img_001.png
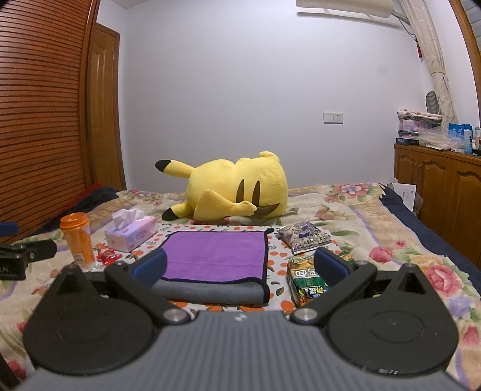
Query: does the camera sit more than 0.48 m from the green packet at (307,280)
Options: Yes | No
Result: No
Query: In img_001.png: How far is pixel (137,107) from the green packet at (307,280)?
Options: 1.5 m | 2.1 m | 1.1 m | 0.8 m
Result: 2.1 m
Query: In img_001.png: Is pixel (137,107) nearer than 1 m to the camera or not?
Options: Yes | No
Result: No
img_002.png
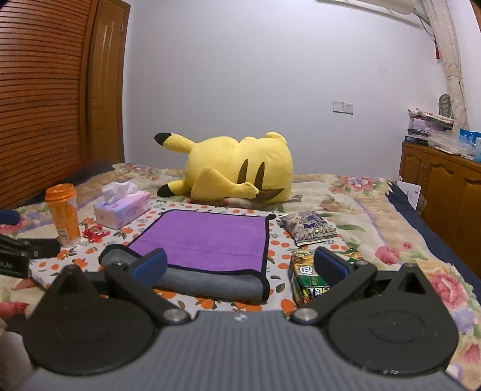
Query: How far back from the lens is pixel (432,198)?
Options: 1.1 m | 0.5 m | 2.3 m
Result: 1.1 m
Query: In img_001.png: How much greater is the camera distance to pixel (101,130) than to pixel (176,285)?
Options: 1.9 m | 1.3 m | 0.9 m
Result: 1.3 m
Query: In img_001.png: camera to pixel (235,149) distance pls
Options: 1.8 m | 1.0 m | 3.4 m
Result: 1.8 m
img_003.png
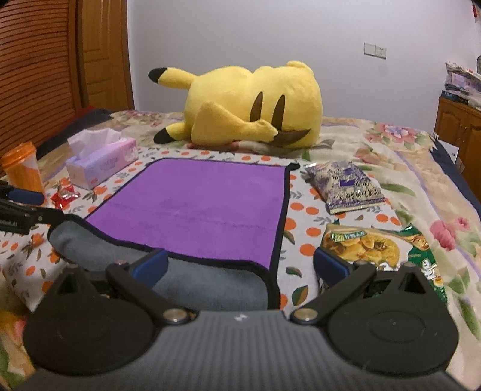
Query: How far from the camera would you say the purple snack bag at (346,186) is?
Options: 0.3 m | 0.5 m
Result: 0.3 m
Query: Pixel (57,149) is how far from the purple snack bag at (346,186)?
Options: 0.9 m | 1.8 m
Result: 0.9 m
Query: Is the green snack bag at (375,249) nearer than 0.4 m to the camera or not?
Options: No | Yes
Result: Yes
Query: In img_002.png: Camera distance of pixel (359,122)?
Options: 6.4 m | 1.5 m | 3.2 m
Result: 1.5 m
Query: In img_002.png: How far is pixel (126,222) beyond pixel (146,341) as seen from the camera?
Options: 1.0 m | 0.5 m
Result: 0.5 m
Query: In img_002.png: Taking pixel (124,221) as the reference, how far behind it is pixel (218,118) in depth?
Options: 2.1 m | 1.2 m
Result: 1.2 m
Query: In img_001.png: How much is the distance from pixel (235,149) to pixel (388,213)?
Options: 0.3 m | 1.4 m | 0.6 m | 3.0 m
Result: 1.4 m
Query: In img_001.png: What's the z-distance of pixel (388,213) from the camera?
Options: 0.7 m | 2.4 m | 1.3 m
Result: 0.7 m
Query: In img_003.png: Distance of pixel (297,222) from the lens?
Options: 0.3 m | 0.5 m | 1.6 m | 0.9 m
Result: 0.3 m
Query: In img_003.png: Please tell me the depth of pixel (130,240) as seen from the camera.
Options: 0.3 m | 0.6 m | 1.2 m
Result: 0.3 m
